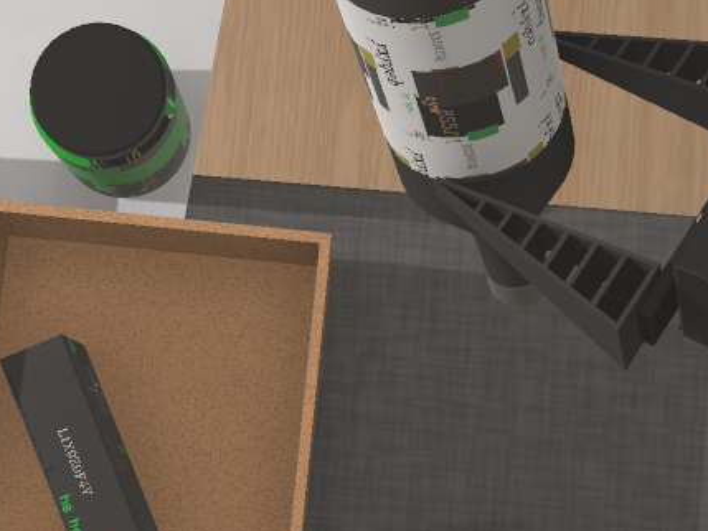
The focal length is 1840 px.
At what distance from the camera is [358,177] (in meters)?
1.985

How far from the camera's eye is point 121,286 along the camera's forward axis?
1.092 metres

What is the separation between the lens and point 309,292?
109.3 centimetres

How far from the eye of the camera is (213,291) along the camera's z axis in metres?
1.092

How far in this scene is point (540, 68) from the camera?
0.701m

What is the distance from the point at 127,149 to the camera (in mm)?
968

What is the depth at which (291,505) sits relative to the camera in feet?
3.540

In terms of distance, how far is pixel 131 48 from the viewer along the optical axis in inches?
38.29

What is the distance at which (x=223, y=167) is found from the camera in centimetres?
198.5
